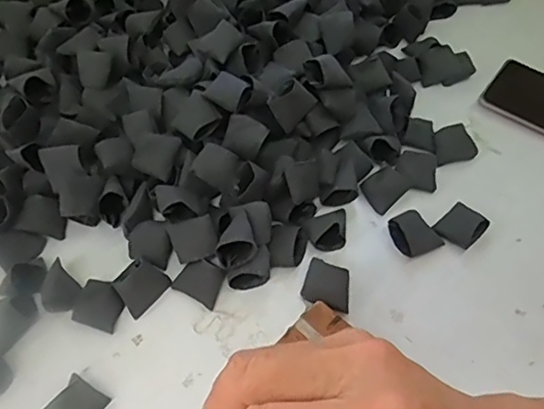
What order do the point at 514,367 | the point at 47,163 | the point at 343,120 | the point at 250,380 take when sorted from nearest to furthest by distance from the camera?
1. the point at 250,380
2. the point at 514,367
3. the point at 47,163
4. the point at 343,120

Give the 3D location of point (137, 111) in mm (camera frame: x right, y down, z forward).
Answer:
(-127, -88, 520)

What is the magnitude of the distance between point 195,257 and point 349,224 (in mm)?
146

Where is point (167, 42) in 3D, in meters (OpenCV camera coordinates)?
(-0.114, -0.175, 0.596)

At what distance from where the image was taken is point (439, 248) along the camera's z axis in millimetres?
476

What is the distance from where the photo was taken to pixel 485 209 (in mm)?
495

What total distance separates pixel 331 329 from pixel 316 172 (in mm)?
142

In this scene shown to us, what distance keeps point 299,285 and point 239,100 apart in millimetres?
172

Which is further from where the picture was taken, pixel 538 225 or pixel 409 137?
pixel 409 137

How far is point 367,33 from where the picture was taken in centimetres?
61.7

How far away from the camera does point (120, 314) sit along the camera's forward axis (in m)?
0.455

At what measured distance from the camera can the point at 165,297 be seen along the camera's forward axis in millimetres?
465

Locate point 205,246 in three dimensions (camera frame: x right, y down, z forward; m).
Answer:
(-0.055, 0.035, 0.458)

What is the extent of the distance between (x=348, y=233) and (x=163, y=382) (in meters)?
0.203

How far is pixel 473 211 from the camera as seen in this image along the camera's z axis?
49.5cm

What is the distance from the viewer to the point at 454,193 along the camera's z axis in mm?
511

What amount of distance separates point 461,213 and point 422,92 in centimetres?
16.3

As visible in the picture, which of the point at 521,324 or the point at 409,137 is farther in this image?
the point at 409,137

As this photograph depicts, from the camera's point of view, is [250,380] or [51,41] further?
[51,41]

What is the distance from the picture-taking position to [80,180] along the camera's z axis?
481 mm

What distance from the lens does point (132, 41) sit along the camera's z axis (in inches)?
22.40

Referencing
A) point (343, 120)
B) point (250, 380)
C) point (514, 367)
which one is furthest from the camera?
point (343, 120)

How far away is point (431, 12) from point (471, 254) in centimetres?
34.0
